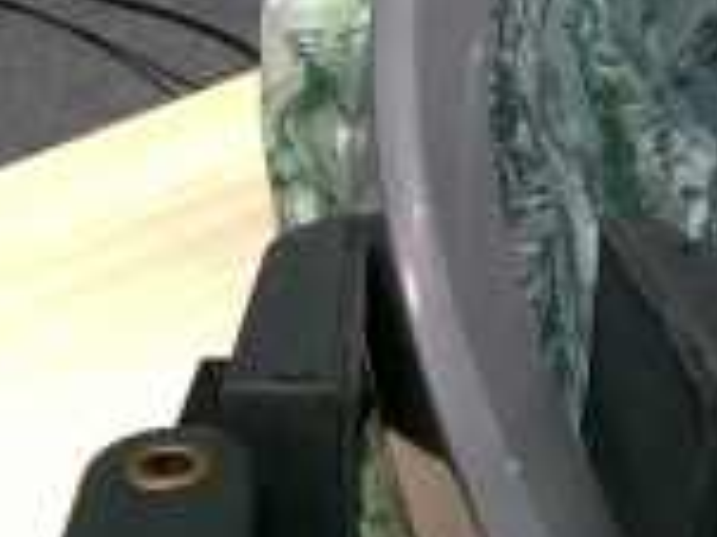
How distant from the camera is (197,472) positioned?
0.225 ft

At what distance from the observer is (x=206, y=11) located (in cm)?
132.7

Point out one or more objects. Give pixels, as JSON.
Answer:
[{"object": "grey ring", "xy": [467, 235]}]

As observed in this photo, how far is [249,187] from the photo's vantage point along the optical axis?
0.44 m

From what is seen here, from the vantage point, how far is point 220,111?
0.46 m

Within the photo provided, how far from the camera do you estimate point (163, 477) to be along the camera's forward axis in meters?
0.07

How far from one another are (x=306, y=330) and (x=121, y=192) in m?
0.37

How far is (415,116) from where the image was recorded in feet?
0.30

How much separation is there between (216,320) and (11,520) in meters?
0.10

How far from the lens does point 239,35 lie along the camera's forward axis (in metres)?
1.31

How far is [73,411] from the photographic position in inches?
15.30

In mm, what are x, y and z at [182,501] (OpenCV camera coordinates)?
(-11, 15, 66)

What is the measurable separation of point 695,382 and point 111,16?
133.7cm

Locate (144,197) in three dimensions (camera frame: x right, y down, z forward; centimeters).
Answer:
(-8.9, -3.0, 43.5)

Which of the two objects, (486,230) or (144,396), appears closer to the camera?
(486,230)

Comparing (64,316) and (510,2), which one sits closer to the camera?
(510,2)

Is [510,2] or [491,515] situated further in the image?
[510,2]

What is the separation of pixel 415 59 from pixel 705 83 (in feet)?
0.47
